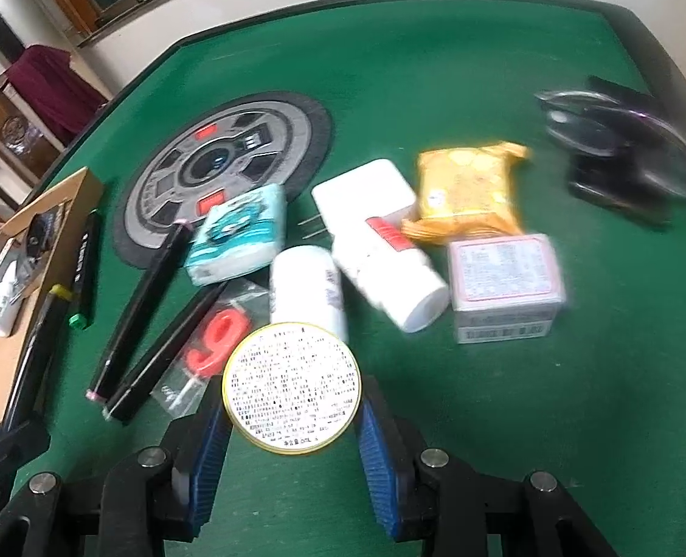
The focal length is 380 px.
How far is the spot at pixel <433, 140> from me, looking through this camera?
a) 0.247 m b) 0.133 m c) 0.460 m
a
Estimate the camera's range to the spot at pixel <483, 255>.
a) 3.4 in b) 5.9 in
b
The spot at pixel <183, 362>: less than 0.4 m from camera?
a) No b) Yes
b
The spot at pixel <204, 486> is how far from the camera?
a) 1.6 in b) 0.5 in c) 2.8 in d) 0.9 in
c
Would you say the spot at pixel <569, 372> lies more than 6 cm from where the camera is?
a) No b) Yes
b
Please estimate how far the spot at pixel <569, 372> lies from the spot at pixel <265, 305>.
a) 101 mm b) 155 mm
b
